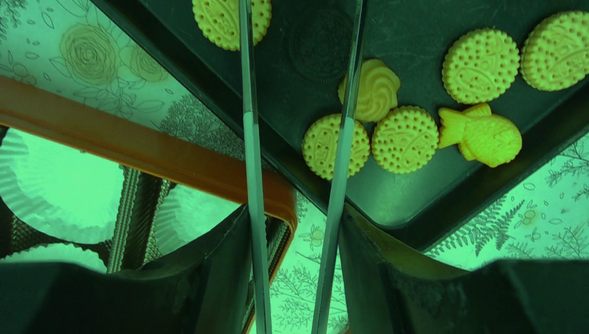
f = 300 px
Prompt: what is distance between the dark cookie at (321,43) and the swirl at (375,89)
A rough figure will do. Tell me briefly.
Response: 47 mm

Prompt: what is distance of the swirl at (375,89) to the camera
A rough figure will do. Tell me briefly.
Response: About 198 mm from the camera.

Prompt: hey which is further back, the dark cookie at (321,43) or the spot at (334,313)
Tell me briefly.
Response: The spot at (334,313), I'd say.

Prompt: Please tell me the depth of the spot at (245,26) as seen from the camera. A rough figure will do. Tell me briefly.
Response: It's roughly 143 mm from the lens.

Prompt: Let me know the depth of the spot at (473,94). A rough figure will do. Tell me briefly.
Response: It's roughly 202 mm from the lens.

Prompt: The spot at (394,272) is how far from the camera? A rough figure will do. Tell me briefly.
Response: About 63 mm.

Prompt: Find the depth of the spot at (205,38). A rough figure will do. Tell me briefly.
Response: 198 mm from the camera.

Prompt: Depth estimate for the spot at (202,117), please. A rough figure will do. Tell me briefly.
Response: The spot at (202,117) sits about 218 mm away.

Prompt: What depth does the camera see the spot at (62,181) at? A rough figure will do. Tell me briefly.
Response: About 227 mm.

